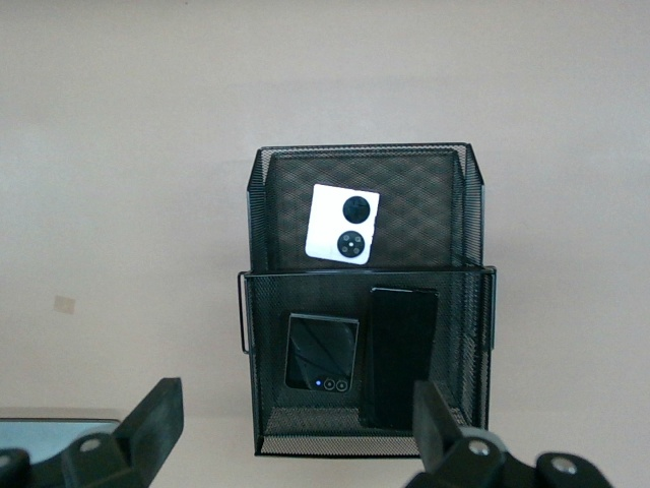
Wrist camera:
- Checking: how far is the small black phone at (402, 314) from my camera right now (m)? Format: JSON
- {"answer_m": 0.414}
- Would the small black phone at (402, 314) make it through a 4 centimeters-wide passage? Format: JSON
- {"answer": false}
